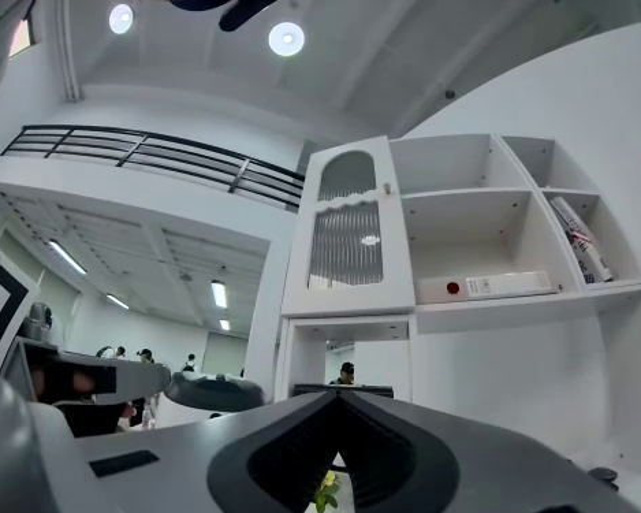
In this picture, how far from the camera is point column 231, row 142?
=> 290 cm
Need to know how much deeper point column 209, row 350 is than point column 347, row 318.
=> 475 cm
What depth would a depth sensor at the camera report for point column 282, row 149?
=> 328 cm
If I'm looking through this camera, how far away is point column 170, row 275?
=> 307 cm
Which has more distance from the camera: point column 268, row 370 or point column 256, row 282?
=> point column 256, row 282
